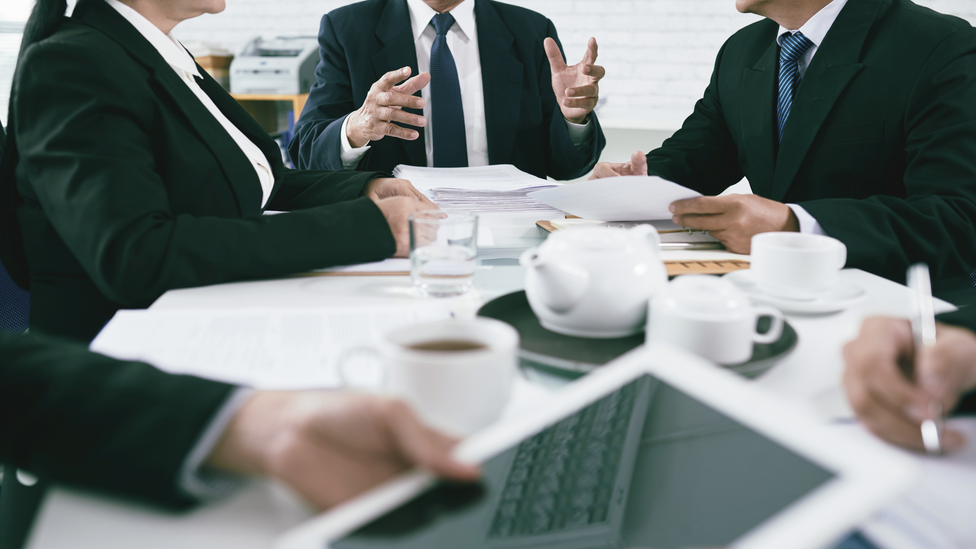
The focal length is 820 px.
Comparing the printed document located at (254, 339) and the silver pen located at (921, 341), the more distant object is the printed document.
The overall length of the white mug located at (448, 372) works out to 4.5 inches.
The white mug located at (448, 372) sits 20.3 inches from the camera.
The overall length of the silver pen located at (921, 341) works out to 5.3 inches.
